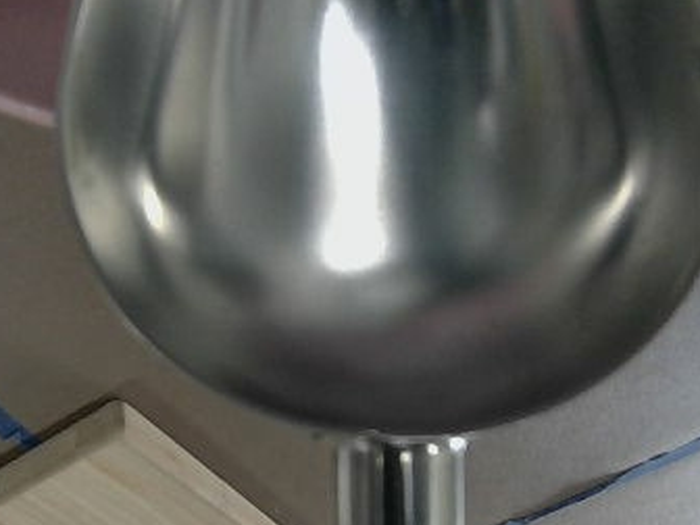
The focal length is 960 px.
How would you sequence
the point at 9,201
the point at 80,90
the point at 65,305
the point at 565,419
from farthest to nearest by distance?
the point at 565,419 > the point at 65,305 > the point at 9,201 > the point at 80,90

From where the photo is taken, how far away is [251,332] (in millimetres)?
117

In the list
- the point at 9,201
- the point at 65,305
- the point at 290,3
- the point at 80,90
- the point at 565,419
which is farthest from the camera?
the point at 565,419

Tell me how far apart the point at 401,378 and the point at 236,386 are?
0.022 m

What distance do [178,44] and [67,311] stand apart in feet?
0.725

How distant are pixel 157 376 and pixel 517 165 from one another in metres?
0.257

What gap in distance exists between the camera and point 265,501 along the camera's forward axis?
408 millimetres

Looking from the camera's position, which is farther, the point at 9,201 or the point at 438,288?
the point at 9,201

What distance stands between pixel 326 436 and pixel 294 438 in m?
0.274

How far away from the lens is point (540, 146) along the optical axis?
113 millimetres

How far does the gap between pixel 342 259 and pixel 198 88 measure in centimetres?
2.6

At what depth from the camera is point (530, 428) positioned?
41.8 centimetres

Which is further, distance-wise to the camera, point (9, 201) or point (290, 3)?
point (9, 201)

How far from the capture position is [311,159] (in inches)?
4.37

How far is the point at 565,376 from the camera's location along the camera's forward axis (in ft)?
0.394

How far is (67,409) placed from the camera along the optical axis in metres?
0.348

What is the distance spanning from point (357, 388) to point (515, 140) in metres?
0.034

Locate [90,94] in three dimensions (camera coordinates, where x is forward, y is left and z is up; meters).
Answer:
(0.126, 0.034, 0.022)

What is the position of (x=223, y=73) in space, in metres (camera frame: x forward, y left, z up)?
(0.112, 0.015, 0.022)

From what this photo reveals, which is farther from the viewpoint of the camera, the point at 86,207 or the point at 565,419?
the point at 565,419

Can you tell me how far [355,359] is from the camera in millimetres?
113

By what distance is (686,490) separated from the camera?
47.9 centimetres

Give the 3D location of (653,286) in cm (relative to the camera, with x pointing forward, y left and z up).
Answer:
(12.1, -3.8, -0.3)
